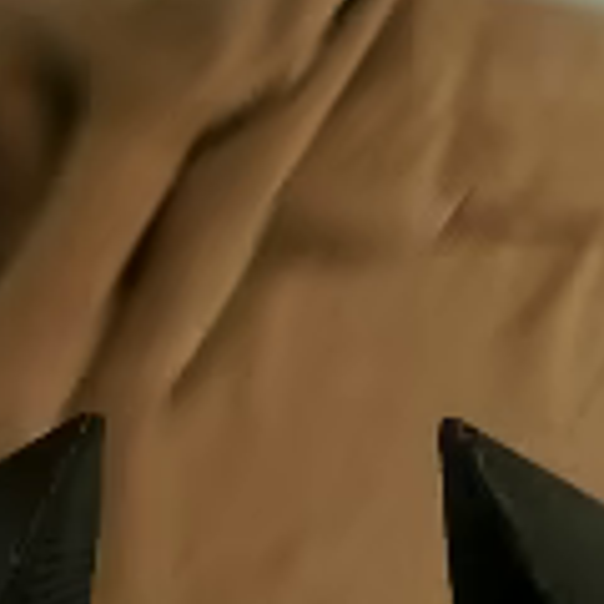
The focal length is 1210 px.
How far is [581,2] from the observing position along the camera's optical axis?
1.216 ft

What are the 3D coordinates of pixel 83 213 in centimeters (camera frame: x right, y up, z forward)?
(-4.8, 1.9, 26.6)

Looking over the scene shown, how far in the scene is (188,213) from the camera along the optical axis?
0.29 m

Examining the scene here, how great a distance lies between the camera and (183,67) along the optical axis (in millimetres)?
278

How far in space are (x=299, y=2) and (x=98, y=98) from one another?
5.9cm

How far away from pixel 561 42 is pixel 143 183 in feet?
0.52

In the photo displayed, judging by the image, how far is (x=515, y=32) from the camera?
1.173ft

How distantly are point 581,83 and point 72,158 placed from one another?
18.2cm

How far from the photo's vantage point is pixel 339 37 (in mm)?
312

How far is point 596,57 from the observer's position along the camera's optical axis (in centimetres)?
38.0

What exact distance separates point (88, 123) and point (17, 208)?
0.03 meters

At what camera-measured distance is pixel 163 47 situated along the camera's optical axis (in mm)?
275

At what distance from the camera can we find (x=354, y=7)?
317mm

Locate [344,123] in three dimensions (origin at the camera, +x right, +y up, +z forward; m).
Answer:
(0.012, 0.049, 0.330)

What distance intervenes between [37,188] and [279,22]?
73 millimetres

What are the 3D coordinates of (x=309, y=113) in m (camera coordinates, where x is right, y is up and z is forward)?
(0.002, 0.048, 0.305)

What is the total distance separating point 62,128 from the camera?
0.877 feet

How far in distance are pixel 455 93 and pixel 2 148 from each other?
0.14 metres
